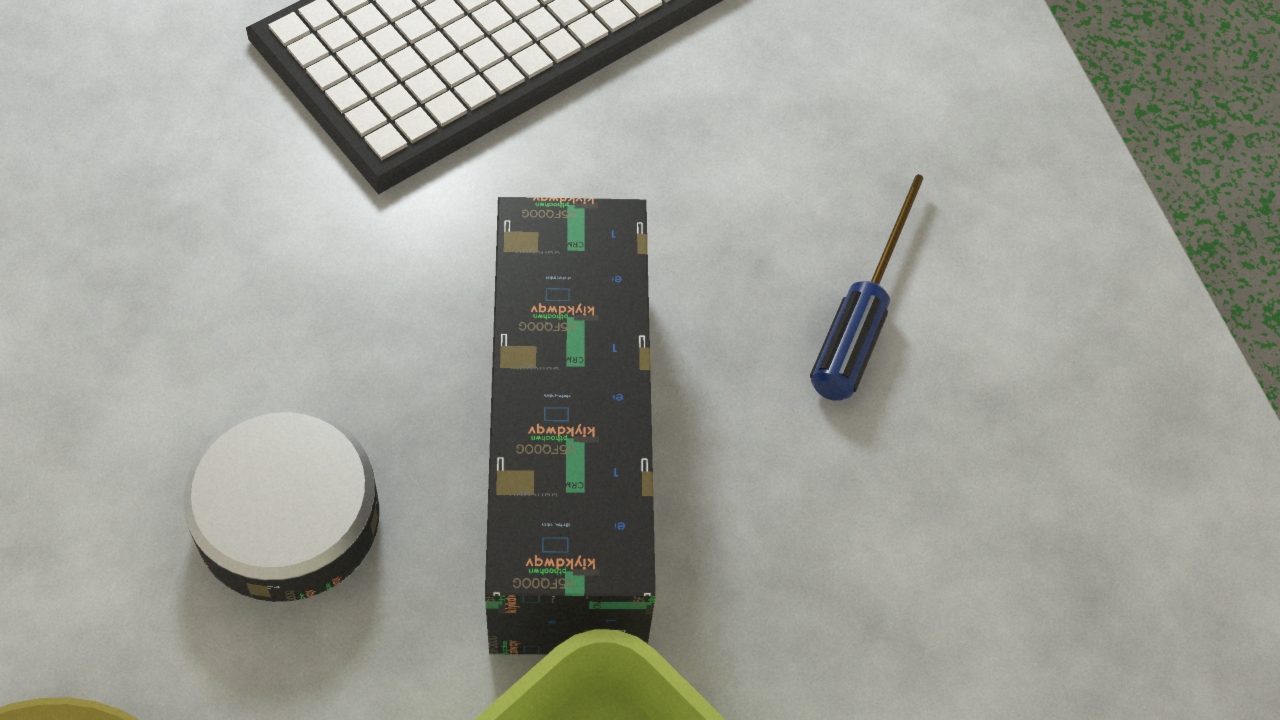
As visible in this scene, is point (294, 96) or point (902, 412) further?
point (294, 96)

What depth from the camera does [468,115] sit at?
2.858 feet

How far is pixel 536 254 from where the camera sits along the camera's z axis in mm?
759

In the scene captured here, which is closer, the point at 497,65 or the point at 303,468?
the point at 303,468

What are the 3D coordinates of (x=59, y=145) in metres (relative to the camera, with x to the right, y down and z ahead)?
(-0.307, -0.114, 0.864)

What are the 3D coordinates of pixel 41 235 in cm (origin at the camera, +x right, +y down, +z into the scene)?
(-30.6, -6.4, 83.5)

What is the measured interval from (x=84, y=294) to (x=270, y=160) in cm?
12.0

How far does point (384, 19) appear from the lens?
898 millimetres

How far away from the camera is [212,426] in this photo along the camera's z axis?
2.577ft

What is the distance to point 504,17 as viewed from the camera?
2.963 feet

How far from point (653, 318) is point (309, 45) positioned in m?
0.24

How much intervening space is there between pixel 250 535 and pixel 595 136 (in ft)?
0.98

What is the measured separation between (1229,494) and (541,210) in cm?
36.2

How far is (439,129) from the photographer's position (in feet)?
2.84

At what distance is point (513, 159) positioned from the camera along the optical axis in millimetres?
875

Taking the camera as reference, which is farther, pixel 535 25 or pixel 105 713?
pixel 535 25

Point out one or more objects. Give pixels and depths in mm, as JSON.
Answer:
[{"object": "box", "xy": [569, 425], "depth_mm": 715}]

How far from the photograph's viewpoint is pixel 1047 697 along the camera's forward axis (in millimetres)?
739
